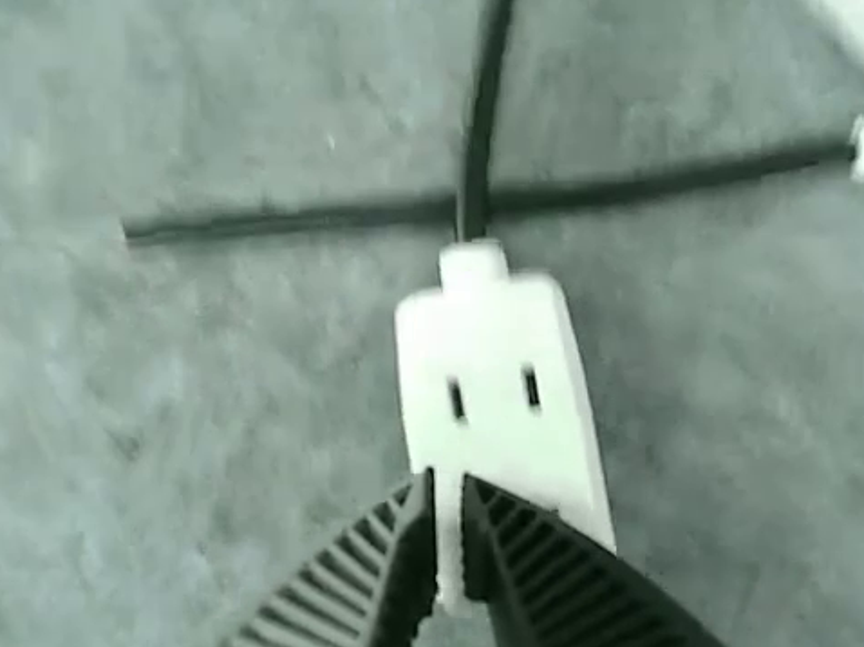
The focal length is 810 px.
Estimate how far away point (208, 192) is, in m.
0.147
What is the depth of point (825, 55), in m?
0.154
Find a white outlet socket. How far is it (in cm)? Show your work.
Pixel: (496, 387)
Edge pixels: (405, 439), (590, 402)
Apparent span = sqrt((590 - 405)**2 + (439 - 402)**2) = 189 px
Actual span ~ 3.0 cm
Depth = focal length * actual span / apparent span = 810 * 3.0 / 189 = 12.9 cm
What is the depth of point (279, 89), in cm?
14.8
